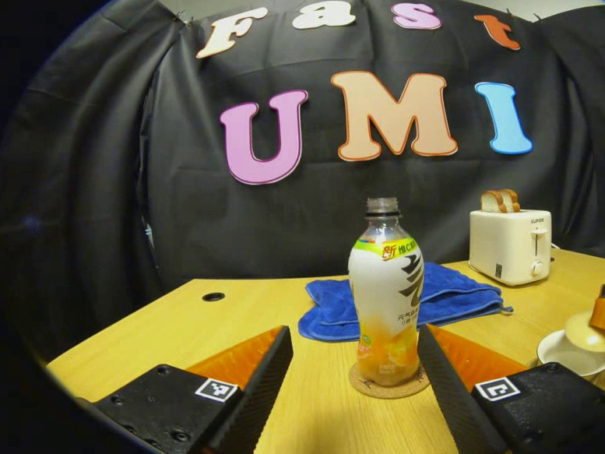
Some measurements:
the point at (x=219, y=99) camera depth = 0.732 m
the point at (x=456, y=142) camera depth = 0.615 m
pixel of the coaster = (x=389, y=392)
